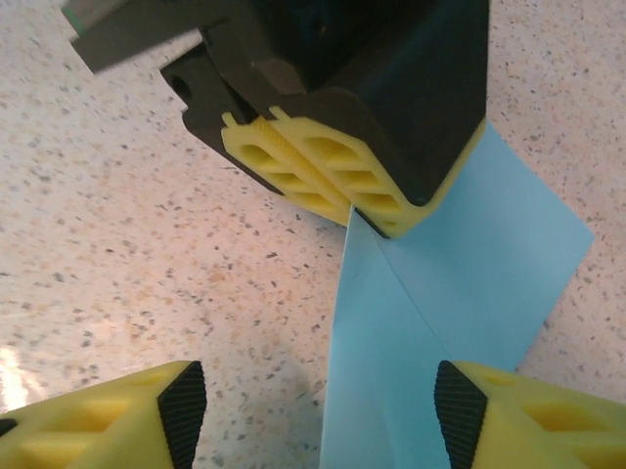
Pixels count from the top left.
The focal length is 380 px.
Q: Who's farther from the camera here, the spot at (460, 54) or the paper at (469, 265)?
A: the paper at (469, 265)
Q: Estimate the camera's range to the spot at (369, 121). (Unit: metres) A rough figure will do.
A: 0.07 m
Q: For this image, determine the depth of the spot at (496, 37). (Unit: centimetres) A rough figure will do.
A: 25 cm
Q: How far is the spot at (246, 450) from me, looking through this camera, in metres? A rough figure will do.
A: 0.13 m
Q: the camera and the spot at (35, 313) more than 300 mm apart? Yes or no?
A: no
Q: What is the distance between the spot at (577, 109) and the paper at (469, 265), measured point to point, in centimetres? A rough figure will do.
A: 14 cm
